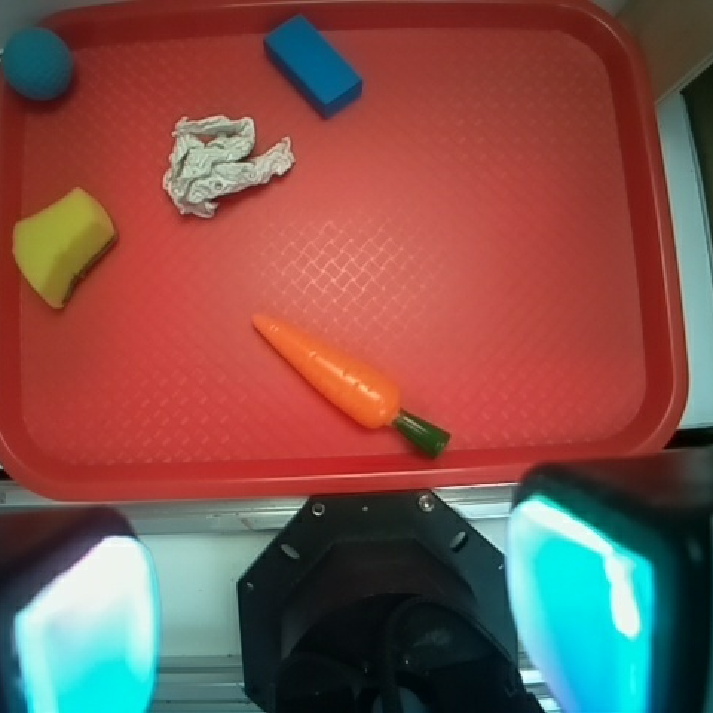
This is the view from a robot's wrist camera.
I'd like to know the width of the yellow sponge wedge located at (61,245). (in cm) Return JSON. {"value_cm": 5.8}
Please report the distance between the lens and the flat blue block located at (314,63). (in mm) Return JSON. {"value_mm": 288}
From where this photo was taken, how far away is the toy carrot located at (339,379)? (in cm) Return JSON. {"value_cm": 27.4}
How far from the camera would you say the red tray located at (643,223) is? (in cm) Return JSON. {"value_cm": 29.5}
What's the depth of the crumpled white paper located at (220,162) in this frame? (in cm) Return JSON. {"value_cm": 26.5}
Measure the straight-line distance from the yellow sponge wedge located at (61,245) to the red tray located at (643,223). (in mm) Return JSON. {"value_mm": 344}
